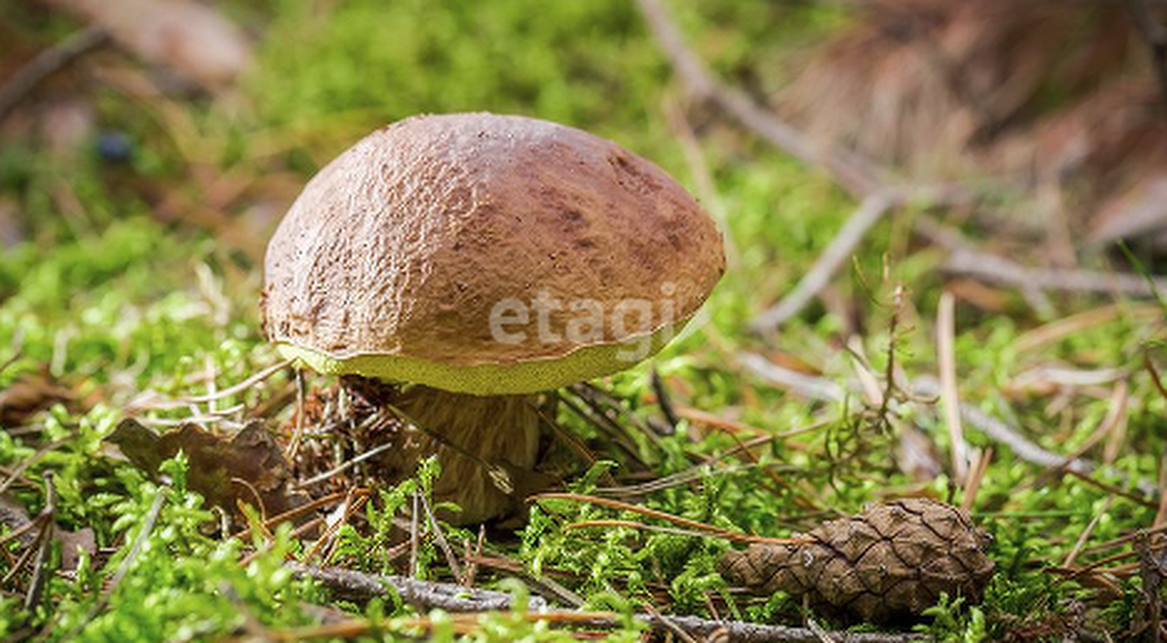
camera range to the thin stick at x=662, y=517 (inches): 10.0
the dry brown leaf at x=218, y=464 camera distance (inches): 10.2
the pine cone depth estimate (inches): 9.3
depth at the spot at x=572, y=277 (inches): 9.0
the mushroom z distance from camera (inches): 8.9
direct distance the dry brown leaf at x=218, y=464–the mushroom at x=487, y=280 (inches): 3.0
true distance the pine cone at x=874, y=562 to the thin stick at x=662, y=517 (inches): 1.7
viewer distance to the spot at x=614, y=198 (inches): 9.5
